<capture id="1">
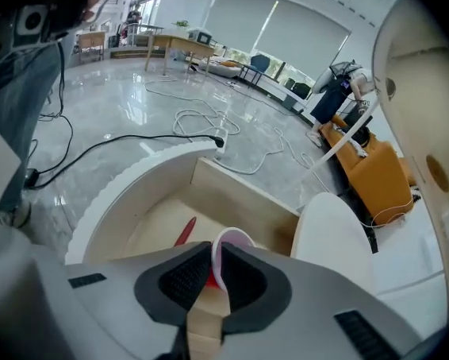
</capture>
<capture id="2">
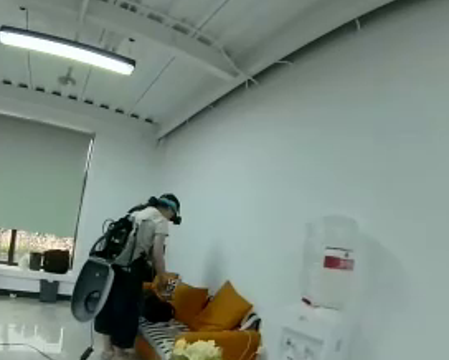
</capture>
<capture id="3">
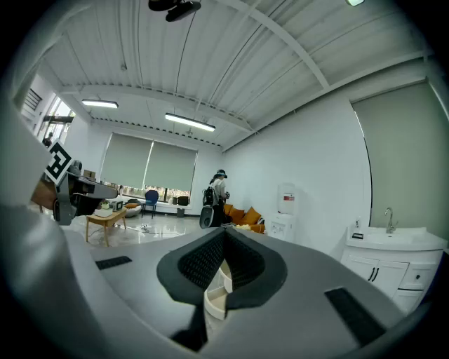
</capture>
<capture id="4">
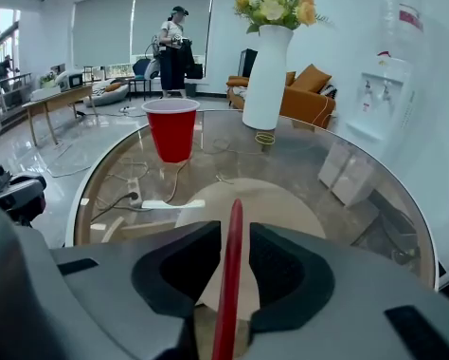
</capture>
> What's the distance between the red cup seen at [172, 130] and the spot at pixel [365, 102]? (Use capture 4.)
0.917 meters
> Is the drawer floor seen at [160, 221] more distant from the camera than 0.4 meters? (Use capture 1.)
No
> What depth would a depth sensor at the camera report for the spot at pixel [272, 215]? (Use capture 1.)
0.214 meters
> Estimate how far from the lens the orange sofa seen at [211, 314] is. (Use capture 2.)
1.759 meters
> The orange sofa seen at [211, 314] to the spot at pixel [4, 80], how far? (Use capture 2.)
3.860 meters
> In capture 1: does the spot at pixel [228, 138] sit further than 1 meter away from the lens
No
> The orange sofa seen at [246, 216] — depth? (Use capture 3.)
2.211 meters
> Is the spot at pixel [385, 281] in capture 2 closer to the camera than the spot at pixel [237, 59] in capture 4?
Yes
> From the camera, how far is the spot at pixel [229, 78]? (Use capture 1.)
2.291 meters
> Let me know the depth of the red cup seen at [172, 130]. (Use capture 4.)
0.161 meters
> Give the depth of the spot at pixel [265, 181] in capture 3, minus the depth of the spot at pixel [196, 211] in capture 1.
1.941 meters
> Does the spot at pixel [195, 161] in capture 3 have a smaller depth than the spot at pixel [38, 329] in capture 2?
No
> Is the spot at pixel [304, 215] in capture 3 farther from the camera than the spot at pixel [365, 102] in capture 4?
Yes
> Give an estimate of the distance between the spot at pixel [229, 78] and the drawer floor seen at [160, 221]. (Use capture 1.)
3.197 meters
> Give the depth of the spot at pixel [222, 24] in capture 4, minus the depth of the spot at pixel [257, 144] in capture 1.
1.252 meters
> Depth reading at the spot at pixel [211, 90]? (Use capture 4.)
2.877 meters
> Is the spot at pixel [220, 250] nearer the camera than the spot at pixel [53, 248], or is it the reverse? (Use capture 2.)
The spot at pixel [220, 250]
